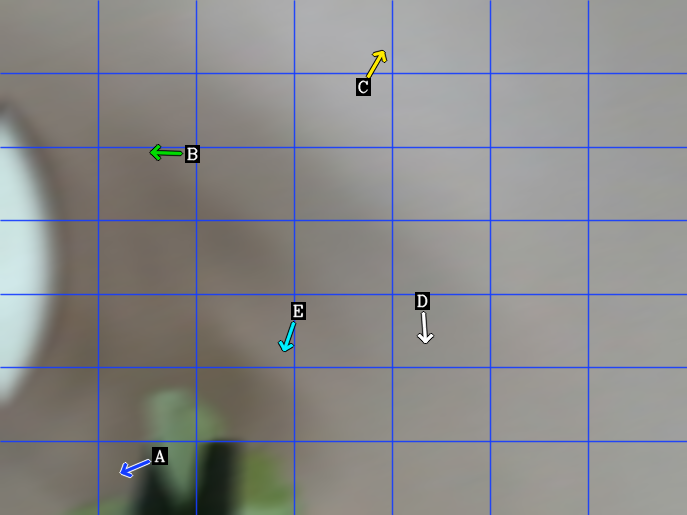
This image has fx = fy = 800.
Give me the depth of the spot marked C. approximately 12.8 inches
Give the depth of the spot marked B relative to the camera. approximately 12.9 inches
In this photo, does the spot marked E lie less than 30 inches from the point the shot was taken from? yes
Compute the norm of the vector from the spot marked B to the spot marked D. approximately 5.7 inches
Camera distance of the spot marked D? approximately 14.0 inches
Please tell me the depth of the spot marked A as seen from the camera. approximately 14.2 inches
